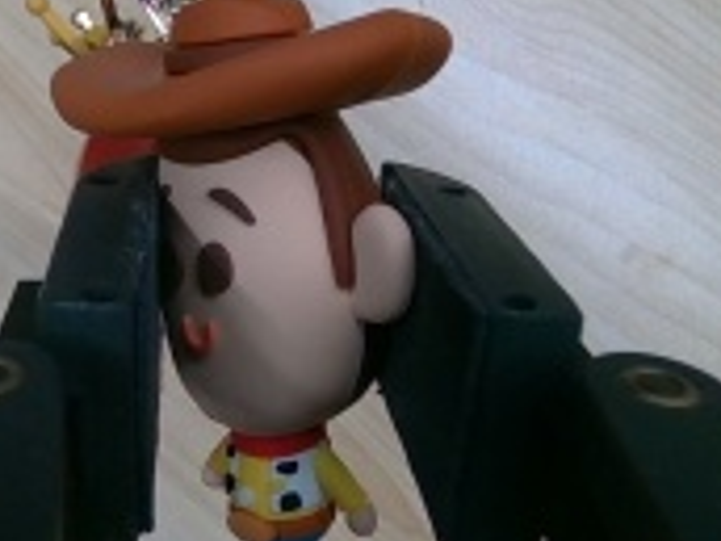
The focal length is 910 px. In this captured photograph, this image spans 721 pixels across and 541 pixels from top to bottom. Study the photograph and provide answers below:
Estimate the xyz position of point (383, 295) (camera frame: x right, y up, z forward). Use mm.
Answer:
(2, -2, 96)

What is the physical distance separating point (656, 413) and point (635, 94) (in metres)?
0.255

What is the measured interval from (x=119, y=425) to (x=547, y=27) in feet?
0.843

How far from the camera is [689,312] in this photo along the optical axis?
316 millimetres

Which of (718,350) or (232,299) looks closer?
(232,299)

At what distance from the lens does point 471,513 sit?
8.6 centimetres

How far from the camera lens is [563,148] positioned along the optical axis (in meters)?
0.306

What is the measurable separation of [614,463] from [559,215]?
0.241 m

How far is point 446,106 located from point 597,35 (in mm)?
55

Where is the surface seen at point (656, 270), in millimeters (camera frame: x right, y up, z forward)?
(92, 1, 313)

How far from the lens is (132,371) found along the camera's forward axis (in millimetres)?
78

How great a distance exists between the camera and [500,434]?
0.082 metres

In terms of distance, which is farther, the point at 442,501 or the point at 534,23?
the point at 534,23

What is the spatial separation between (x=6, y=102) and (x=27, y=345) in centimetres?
21.7

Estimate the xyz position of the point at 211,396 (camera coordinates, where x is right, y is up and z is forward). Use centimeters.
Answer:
(-1.7, -1.4, 10.1)

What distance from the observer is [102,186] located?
0.336 ft

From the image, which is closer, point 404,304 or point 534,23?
point 404,304

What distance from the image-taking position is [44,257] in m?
0.270

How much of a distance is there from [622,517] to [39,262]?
23.3cm

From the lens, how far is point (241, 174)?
3.84 inches

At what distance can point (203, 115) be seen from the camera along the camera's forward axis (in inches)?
3.64
